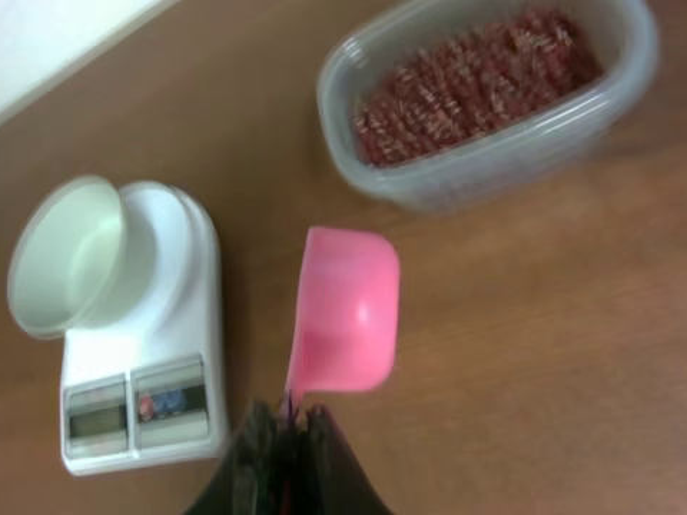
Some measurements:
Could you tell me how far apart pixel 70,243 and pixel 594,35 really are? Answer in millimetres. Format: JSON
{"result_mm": 388}
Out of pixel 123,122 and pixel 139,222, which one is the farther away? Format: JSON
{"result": "pixel 123,122"}
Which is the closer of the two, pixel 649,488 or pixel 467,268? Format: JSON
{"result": "pixel 649,488"}
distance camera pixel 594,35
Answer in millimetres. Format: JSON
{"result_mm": 257}
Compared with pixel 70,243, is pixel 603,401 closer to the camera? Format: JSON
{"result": true}
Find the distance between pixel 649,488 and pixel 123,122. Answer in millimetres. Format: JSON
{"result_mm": 530}
